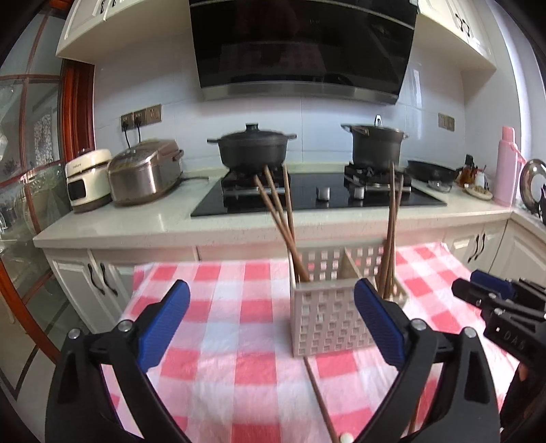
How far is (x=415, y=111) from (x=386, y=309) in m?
1.30

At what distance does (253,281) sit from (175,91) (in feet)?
3.10

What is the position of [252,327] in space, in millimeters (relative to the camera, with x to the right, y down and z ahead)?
(-32, 168, 315)

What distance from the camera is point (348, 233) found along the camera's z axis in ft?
1.51

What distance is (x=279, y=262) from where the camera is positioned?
0.48 meters

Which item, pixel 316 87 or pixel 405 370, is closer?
pixel 405 370

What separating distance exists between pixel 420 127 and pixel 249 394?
1380 millimetres

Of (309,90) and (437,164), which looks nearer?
(309,90)

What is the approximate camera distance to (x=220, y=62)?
623mm

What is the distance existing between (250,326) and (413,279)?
0.36m

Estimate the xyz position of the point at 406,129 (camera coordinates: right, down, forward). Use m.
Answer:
(0.754, -0.531, 0.917)

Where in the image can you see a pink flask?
[508,167]

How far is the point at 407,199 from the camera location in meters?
0.57

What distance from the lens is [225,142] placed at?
0.60 m

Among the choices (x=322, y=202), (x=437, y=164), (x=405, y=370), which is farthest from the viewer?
(x=437, y=164)

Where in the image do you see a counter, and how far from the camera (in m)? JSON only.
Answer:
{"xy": [137, 225], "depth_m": 0.481}

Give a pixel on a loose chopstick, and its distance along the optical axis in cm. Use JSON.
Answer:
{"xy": [321, 402], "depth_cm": 18.5}

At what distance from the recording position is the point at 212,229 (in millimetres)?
442

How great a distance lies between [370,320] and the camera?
89mm

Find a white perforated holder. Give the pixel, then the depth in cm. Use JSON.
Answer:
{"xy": [328, 317], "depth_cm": 21.3}

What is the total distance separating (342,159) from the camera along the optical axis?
98.7 centimetres

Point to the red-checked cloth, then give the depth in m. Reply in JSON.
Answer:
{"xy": [222, 307], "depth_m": 0.358}
